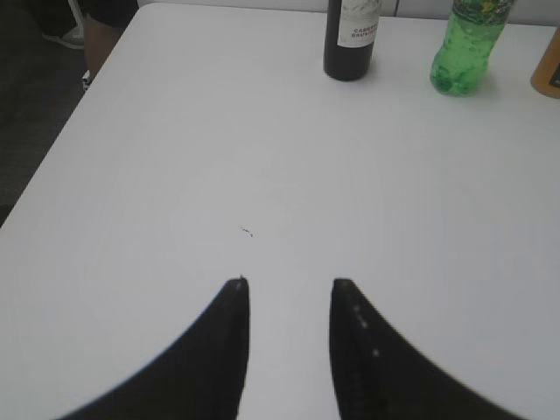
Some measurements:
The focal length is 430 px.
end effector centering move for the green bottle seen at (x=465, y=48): 19 cm to the right and 6 cm up
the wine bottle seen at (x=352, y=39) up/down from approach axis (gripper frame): 7 cm up
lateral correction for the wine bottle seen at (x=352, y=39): 7 cm to the right
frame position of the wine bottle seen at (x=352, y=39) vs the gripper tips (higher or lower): higher
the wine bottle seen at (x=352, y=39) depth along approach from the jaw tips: 40 cm
